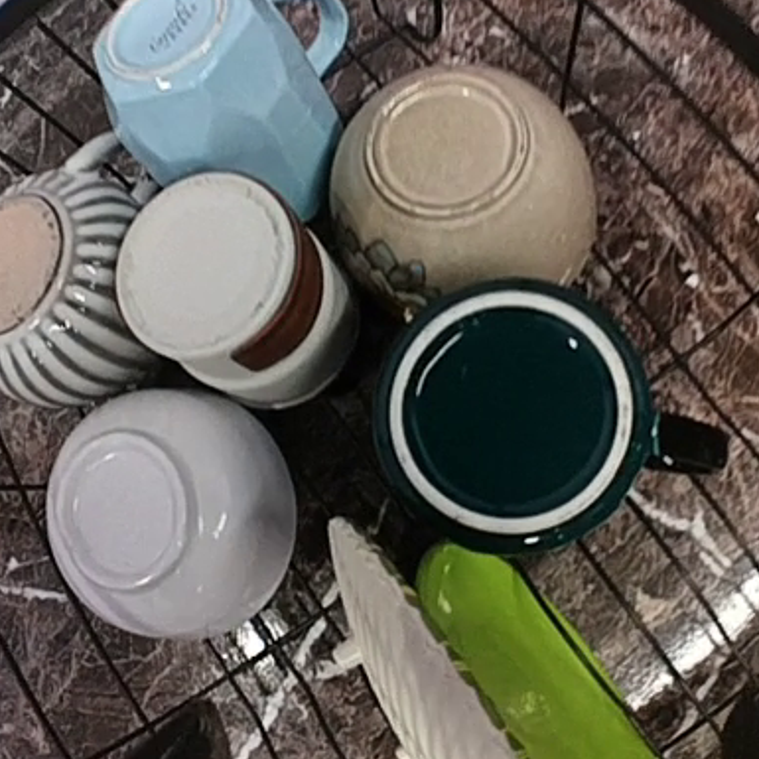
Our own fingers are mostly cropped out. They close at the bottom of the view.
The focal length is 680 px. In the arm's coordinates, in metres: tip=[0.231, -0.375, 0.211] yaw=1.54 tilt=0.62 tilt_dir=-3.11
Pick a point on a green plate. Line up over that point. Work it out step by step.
Green plate: pixel (551, 681)
Going straight down, the gripper lands at: (493, 609)
Error right in the picture ≈ 0.020 m
Error up in the picture ≈ -0.026 m
Picture right, in the arm's axes = (cos(yaw), sin(yaw)) = (cos(1.54), sin(1.54)) = (0.031, 1.000)
Picture up, in the arm's axes = (-sin(yaw), cos(yaw)) = (-1.000, 0.031)
Move = error right × picture right + error up × picture up = 0.020 × (0.031, 1.000) + (-0.026) × (-1.000, 0.031) = (0.027, 0.019) m
New position = tip + move = (0.231, -0.375) + (0.027, 0.019) = (0.258, -0.356) m
Length of the move = √(0.027² + 0.019²) = 0.033 m
Already lined up (within 0.02 m)? 0.033 ≥ 0.02, so no
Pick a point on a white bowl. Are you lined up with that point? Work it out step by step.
White bowl: pixel (170, 499)
Going straight down, the gripper lands at: (493, 609)
Error right in the picture ≈ -0.113 m
Error up in the picture ≈ 0.038 m
Picture right, in the arm's axes = (cos(yaw), sin(yaw)) = (cos(1.54), sin(1.54)) = (0.031, 1.000)
Picture up, in the arm's axes = (-sin(yaw), cos(yaw)) = (-1.000, 0.031)
Move = error right × picture right + error up × picture up = -0.113 × (0.031, 1.000) + 0.038 × (-1.000, 0.031) = (-0.042, -0.112) m
New position = tip + move = (0.231, -0.375) + (-0.042, -0.112) = (0.189, -0.487) m
Length of the move = √((-0.042)² + (-0.112)²) = 0.120 m
Lined up (within 0.02 m)? 0.120 ≥ 0.02, so no
